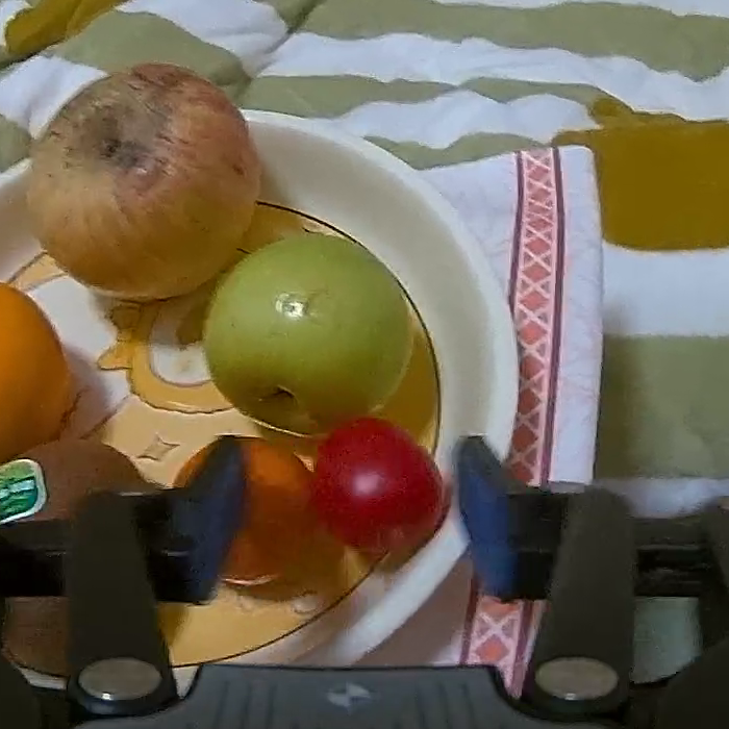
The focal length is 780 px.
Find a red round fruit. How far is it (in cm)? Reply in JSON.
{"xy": [374, 484], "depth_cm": 17.5}
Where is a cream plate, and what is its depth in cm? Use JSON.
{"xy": [471, 276], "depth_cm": 21.6}
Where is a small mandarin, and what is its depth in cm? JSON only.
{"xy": [273, 495], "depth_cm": 17.7}
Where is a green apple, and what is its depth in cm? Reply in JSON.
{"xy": [304, 333], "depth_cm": 18.9}
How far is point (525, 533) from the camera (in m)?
0.101
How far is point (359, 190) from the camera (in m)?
0.251
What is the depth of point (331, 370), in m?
0.188
